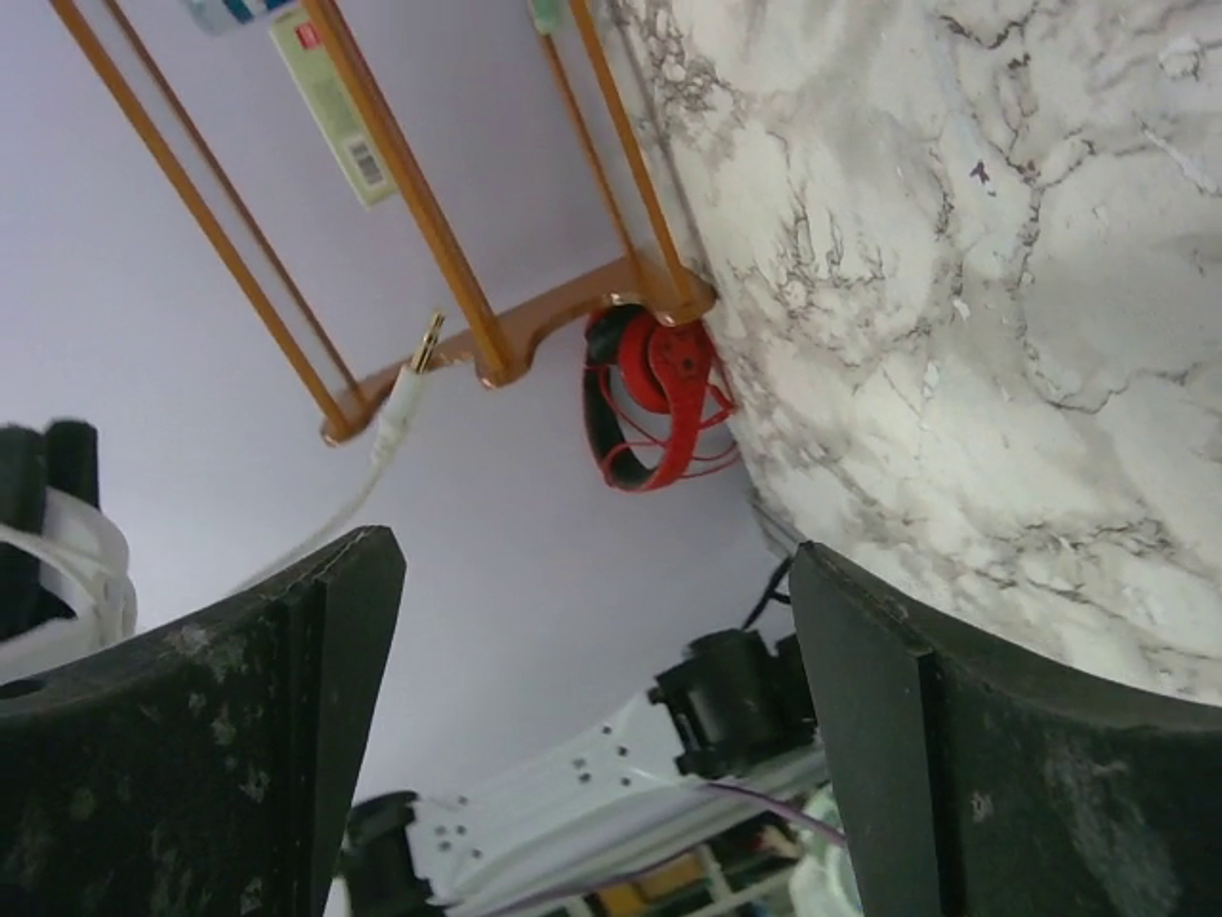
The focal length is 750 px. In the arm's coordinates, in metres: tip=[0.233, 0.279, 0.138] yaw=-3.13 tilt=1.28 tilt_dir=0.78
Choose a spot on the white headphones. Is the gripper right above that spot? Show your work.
White headphones: at (83, 545)
Where the gripper would land: (1163, 311)
Offset right in the picture ≈ -0.058 m
Offset up in the picture ≈ -0.088 m
Picture right, in the arm's axes = (cos(yaw), sin(yaw)) = (cos(-3.13), sin(-3.13)) = (-1.000, -0.012)
Picture up, in the arm's axes = (-sin(yaw), cos(yaw)) = (0.012, -1.000)
Move = offset right × picture right + offset up × picture up = -0.058 × (-1.000, -0.012) + (-0.088) × (0.012, -1.000) = (0.057, 0.089) m
Goal = tip + move = (0.233, 0.279) + (0.057, 0.089) = (0.290, 0.368) m
Distance to move = √(0.057² + 0.089²) = 0.106 m
Lined up (within 0.02 m)? 0.106 ≥ 0.02, so no
